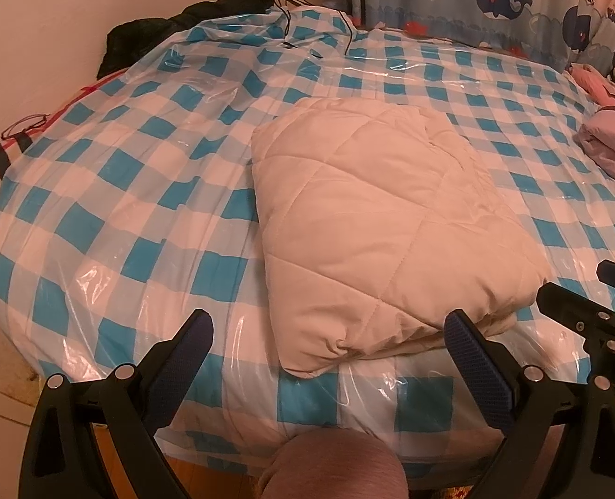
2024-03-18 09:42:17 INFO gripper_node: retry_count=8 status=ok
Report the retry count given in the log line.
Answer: The retry count in the log line is 8.
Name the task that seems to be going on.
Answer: Folding fabric
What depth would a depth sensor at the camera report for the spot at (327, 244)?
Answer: 20.4 centimeters
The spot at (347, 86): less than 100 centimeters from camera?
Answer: Yes
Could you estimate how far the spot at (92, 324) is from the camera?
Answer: 24.9 centimeters
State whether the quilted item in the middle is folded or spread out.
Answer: The quilted item is folded into a compact bundle.
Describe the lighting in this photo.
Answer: Dim, with a warm pinkish tint
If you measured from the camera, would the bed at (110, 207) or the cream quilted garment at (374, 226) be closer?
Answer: The cream quilted garment
